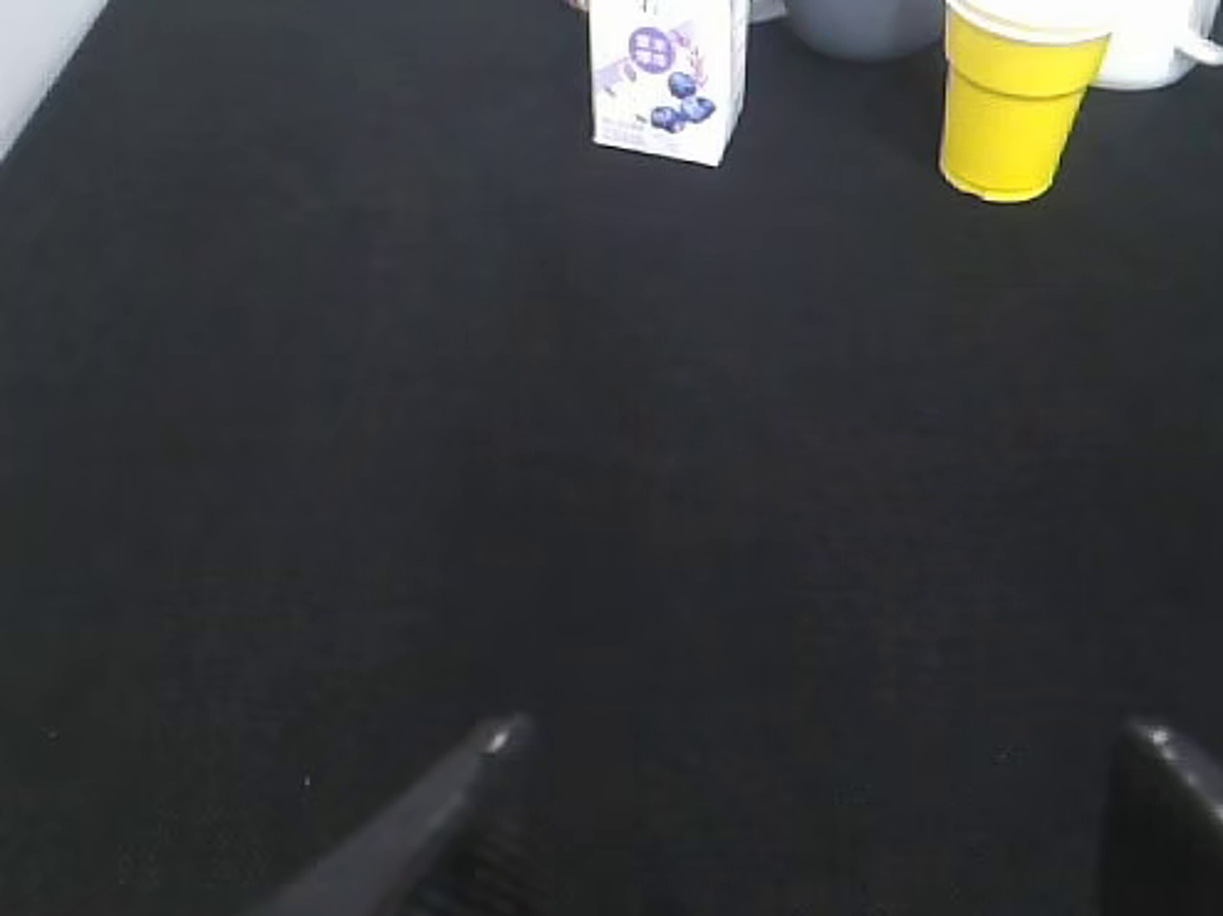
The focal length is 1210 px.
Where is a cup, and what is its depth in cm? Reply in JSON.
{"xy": [1008, 100], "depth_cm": 46.9}
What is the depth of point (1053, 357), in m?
0.44
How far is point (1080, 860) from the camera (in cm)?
30.8
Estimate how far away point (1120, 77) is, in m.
0.56
